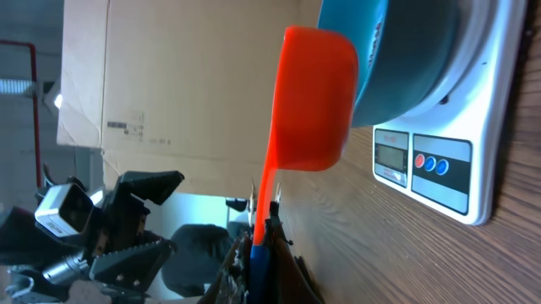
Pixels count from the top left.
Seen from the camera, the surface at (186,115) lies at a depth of 103.3 cm.
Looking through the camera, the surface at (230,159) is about 109.6 cm away.
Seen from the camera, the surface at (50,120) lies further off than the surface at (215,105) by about 171.4 cm.
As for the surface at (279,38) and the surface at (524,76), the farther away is the surface at (279,38).
